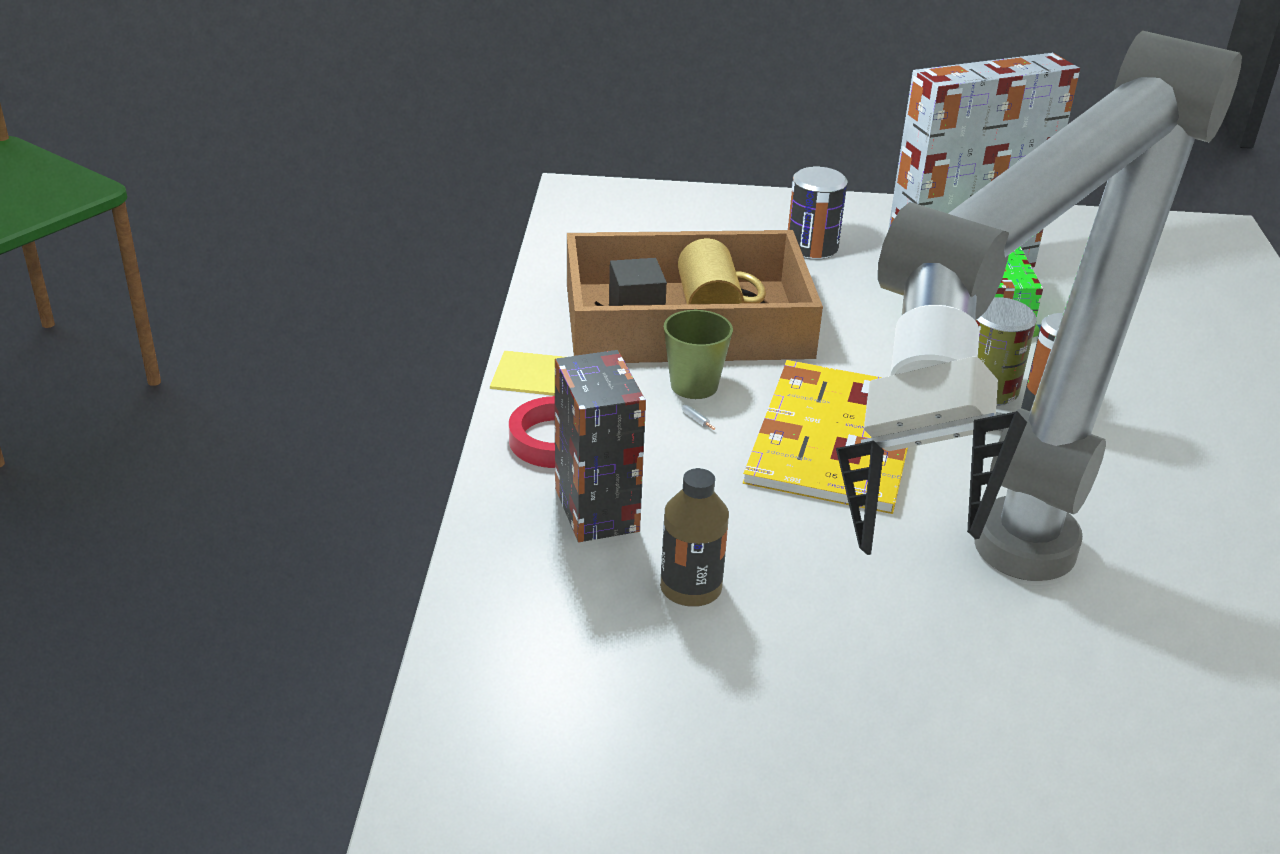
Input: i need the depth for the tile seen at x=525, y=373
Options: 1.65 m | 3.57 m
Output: 1.65 m
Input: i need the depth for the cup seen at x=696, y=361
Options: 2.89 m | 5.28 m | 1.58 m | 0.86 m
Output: 1.58 m
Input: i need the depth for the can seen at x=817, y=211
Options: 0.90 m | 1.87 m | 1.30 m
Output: 1.87 m
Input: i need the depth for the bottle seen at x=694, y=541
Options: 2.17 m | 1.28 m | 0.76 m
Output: 1.28 m
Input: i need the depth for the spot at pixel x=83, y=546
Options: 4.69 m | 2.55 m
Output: 2.55 m
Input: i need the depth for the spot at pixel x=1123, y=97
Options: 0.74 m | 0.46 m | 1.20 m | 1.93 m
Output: 1.20 m
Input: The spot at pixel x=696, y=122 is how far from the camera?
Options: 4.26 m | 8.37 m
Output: 4.26 m
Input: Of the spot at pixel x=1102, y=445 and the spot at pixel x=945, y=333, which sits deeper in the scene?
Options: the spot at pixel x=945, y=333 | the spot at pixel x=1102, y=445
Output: the spot at pixel x=1102, y=445
